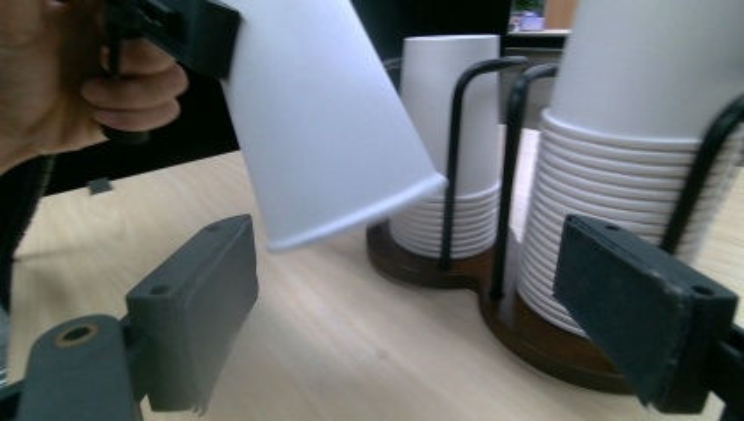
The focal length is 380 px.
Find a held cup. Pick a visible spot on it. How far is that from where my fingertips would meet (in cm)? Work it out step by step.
Where the fingertips would meet: at (401, 232), depth ≈ 11.2 cm
Held cup: at (325, 123), depth ≈ 12.1 cm
Forward = object depth − fingertip depth = 12.1 − 11.2 = 0.9 cm
Right of the fingertips ≈ -2.3 cm
Down from the fingertips ≈ -3.4 cm
Distance = √(forward² + right² + down²) = √(0.9² + (-2.3)² + (-3.4)²) = 4.2 cm
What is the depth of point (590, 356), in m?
0.173
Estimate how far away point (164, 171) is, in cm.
46.7
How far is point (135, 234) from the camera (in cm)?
32.3
